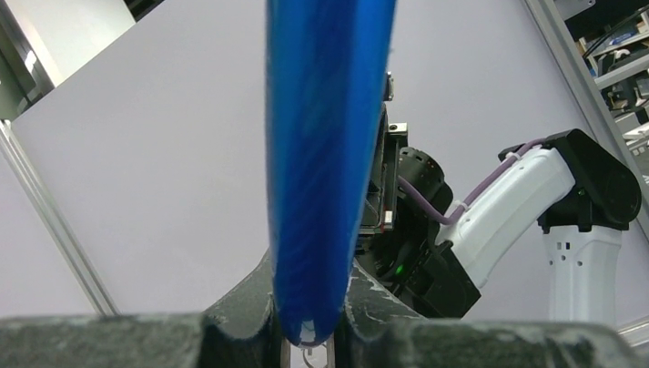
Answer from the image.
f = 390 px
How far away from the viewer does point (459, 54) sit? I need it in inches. Close to 26.4 in.
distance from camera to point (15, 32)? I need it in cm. It's 122.8 cm away.
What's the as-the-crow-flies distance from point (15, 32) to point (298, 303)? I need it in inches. Roughly 62.8 in.
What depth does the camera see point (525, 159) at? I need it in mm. Somewhere near 427 mm.
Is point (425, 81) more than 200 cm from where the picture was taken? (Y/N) N
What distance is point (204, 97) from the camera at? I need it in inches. Maybe 30.0 in.
